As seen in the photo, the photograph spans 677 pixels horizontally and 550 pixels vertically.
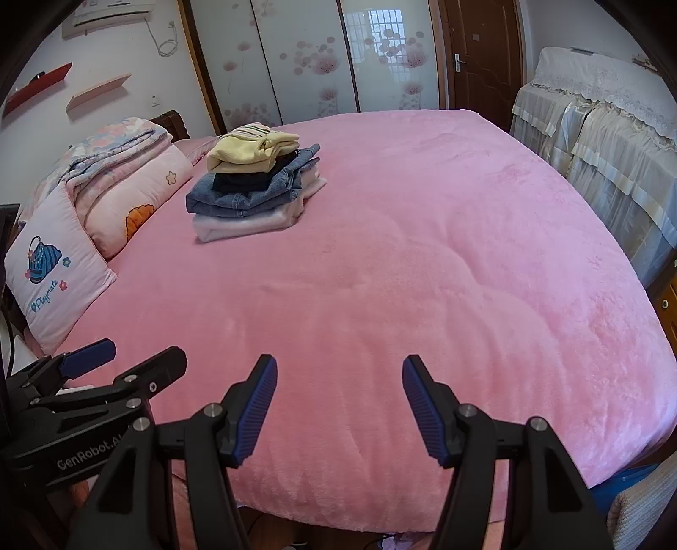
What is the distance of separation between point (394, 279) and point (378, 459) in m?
0.253

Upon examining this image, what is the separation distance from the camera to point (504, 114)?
6.279ft

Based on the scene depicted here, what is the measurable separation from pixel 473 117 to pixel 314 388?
149.4cm

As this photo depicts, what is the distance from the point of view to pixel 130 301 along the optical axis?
47.0 centimetres

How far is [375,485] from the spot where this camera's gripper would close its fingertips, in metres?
0.195

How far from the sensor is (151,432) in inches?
2.41

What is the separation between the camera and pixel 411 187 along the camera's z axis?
558 mm

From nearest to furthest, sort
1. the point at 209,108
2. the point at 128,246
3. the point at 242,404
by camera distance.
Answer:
the point at 242,404 < the point at 128,246 < the point at 209,108

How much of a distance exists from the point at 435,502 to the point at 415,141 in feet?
3.208

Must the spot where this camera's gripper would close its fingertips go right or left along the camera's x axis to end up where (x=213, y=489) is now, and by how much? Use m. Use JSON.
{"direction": "left", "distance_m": 0.034}

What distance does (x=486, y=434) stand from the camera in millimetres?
66

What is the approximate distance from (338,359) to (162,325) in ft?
1.094

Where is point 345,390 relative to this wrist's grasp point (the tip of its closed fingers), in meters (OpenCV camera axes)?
(0.005, 0.083, 0.169)

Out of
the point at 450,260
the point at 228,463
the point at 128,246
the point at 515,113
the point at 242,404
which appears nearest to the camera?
the point at 228,463

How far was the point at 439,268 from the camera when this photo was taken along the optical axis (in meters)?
0.382

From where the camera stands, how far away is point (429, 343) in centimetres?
30.1

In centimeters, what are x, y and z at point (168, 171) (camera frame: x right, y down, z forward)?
(-74.3, -51.8, 85.8)

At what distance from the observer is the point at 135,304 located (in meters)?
0.456

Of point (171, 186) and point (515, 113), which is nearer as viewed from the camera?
point (171, 186)

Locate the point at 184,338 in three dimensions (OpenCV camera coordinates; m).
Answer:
(-0.258, 0.077, 0.372)

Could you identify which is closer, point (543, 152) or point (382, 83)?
point (543, 152)

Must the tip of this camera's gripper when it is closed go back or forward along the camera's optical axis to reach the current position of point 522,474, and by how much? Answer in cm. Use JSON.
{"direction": "back", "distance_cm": 7.6}

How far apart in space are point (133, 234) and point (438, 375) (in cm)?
104.1

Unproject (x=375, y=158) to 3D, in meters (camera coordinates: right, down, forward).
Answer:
(0.107, -0.409, 0.721)

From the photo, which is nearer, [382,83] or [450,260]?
[450,260]

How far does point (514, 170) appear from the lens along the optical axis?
56.2 cm

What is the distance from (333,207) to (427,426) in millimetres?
524
